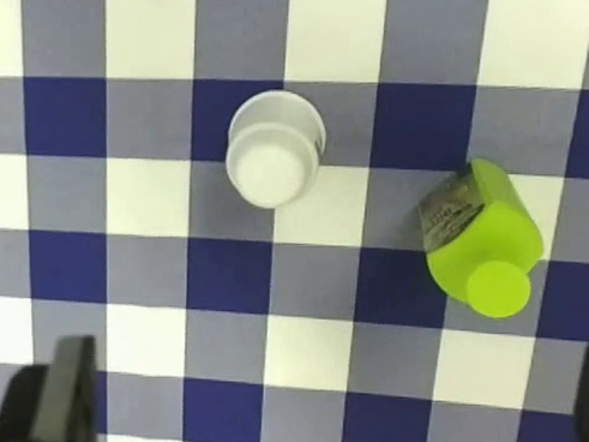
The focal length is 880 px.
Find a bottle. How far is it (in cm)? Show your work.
Location: (484, 245)
Edges: (430, 272), (529, 216)
Apparent size = sqrt((529 - 430)^2 + (272 - 216)^2) = 114 px
Physical size: about 4.3 cm
Distance = focal length * physical size / apparent size = 880 * 4.3 / 114 = 33.2 cm
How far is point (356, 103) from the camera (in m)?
0.421
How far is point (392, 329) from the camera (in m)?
0.457
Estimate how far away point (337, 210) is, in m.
0.441
